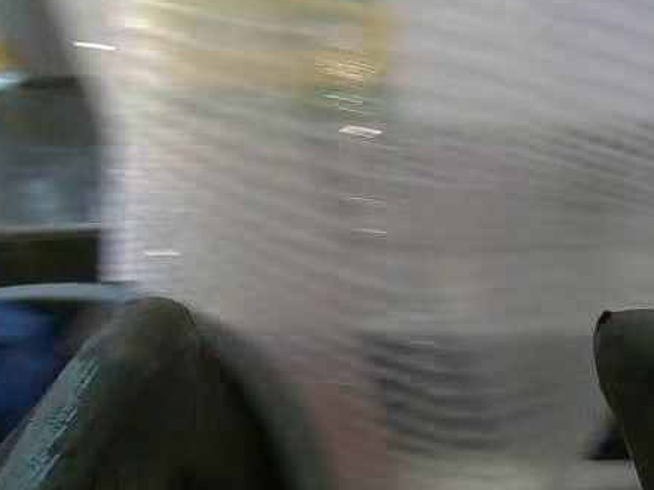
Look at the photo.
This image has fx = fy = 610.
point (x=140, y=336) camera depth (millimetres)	81
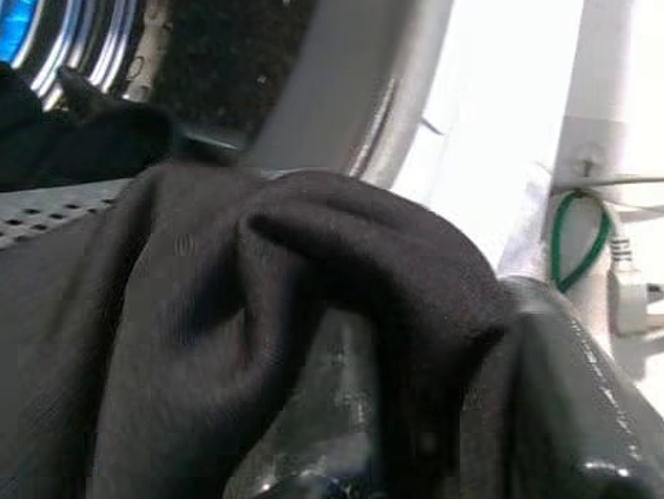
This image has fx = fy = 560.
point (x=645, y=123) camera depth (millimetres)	360
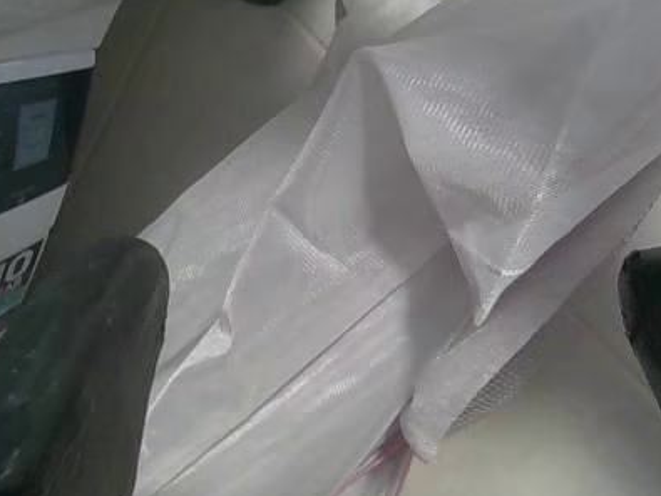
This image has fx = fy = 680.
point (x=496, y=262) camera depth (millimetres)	259
